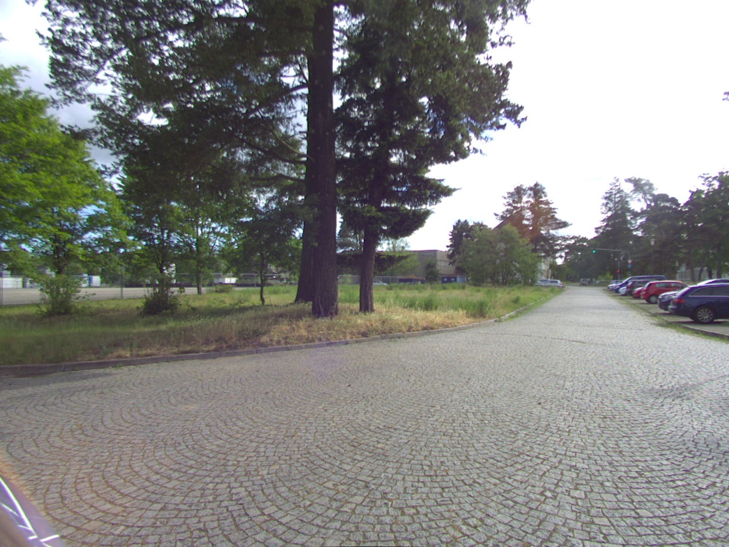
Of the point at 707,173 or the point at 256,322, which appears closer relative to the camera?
the point at 256,322

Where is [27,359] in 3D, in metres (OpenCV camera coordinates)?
(-6.56, 1.63, 8.99)

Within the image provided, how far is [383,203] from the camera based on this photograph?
15179 millimetres

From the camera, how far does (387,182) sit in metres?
14.5

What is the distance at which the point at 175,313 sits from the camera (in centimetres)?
1771

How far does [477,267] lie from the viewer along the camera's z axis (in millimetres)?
72992

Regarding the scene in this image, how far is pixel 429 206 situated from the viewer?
1484 cm

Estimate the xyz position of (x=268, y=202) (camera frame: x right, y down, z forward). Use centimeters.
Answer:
(-409, -297, 1948)

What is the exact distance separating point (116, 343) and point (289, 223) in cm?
483

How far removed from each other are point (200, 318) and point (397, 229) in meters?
7.17

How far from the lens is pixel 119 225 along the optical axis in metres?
25.4

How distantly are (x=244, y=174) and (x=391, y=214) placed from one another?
583cm

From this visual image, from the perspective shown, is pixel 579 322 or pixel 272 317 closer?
pixel 272 317

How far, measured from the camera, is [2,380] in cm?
800

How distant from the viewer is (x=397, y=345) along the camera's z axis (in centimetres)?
1114

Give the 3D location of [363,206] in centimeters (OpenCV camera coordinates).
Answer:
(-3, -190, 1332)

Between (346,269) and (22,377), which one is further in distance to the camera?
(346,269)

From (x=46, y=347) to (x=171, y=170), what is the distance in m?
4.68

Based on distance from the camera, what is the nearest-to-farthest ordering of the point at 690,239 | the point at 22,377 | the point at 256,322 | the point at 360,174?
the point at 22,377 < the point at 256,322 < the point at 360,174 < the point at 690,239

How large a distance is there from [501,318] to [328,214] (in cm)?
865

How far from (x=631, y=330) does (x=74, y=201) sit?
23.9 meters

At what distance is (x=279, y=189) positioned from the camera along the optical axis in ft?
63.3

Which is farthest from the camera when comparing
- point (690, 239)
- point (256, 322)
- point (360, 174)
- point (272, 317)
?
point (690, 239)
